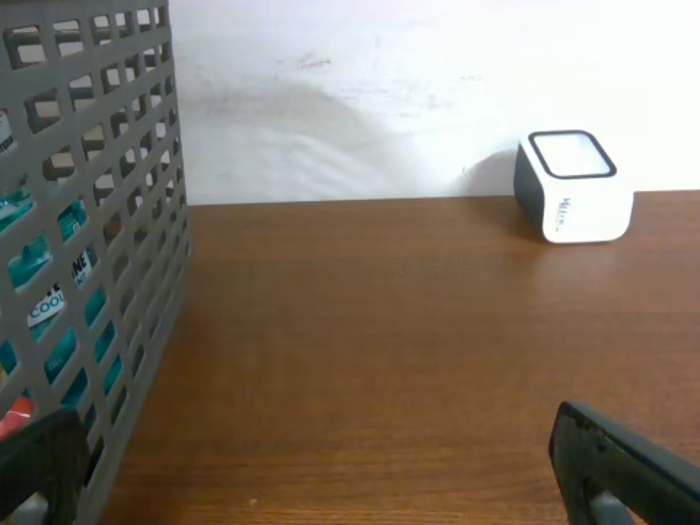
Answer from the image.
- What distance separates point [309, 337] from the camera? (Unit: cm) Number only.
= 38.5
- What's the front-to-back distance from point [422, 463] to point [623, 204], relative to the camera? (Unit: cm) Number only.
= 20.9
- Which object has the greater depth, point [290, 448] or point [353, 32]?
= point [353, 32]
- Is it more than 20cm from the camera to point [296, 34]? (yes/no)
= yes
